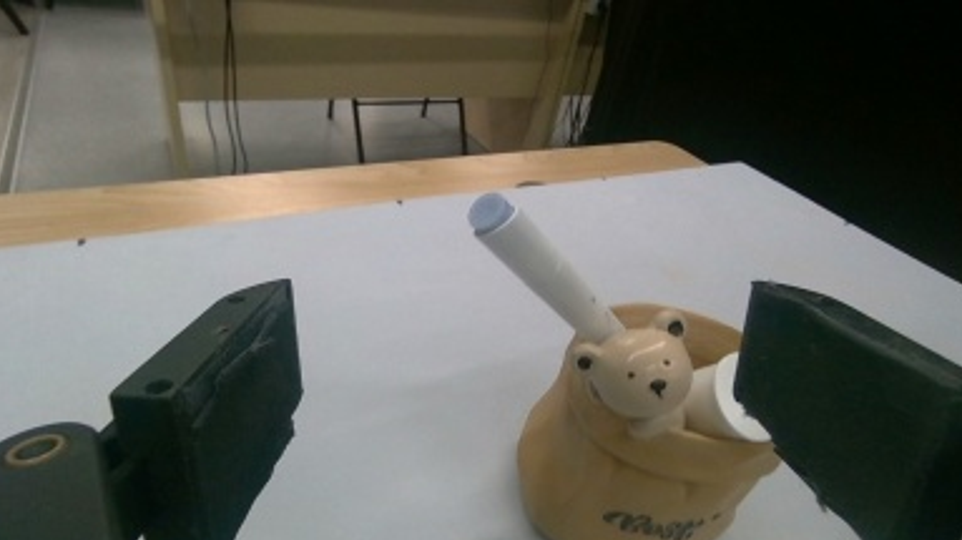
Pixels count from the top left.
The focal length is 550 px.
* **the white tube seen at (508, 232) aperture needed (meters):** 0.011
